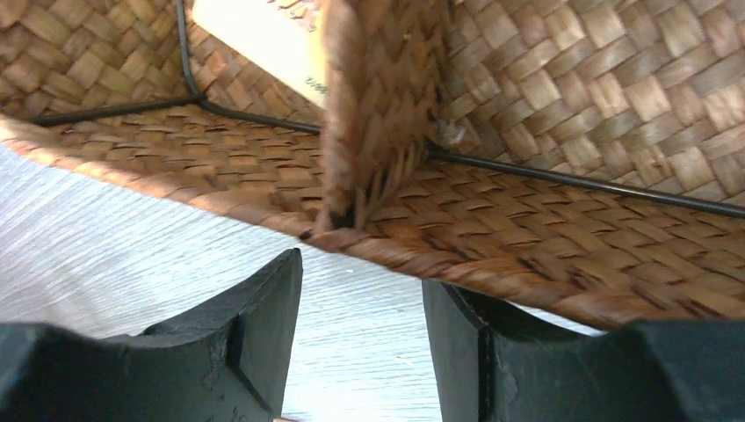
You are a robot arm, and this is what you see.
Is the gripper pointing at the woven basket at (590, 87) tightly enough, meaning within 1.9 inches? (Y/N)
Answer: N
Still short of the woven basket at (590, 87) after the jaws advance 0.34 inches straight ahead? (Y/N)
Answer: Y
